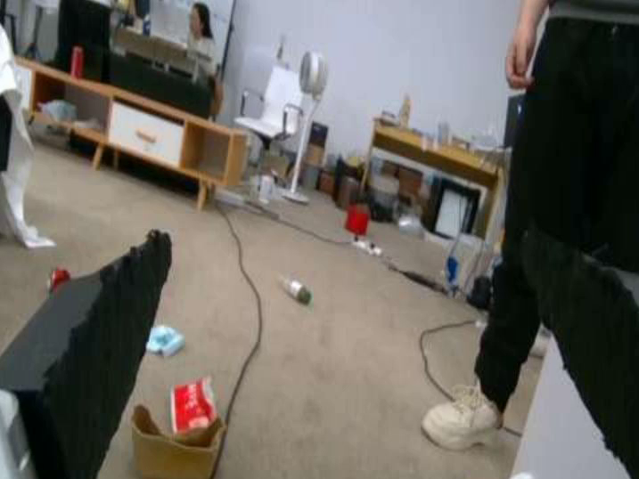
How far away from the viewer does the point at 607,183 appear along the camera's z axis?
1027 millimetres

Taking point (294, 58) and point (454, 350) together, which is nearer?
point (454, 350)

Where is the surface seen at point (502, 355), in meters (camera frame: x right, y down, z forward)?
(0.482, 0.231, 1.140)

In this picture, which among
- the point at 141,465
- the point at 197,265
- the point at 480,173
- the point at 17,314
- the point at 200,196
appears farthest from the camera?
the point at 480,173

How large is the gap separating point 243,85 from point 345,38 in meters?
1.31

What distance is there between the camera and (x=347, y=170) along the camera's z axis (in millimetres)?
4569

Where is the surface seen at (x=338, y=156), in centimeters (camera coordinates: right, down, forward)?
(22.6, -75.0, 523.8)

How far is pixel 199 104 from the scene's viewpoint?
269.7 cm

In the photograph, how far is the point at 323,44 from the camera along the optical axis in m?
5.19

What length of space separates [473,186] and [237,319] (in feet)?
12.34

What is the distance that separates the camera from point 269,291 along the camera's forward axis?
1.73 m

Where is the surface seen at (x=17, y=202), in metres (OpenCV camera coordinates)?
(-0.958, -0.088, 1.356)

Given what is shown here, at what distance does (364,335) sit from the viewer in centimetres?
163.2

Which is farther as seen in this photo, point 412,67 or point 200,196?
point 412,67

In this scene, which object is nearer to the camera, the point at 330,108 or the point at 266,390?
the point at 266,390

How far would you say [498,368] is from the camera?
1.15 meters

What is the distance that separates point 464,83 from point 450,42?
389 millimetres

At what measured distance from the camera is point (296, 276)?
2.00m

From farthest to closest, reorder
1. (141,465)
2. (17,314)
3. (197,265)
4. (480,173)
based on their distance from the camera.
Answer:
(480,173) → (197,265) → (17,314) → (141,465)

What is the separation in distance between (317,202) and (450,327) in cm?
232.7

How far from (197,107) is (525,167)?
210.5 cm

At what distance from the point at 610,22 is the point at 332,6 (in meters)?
4.52

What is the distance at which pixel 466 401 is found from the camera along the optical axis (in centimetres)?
118.4
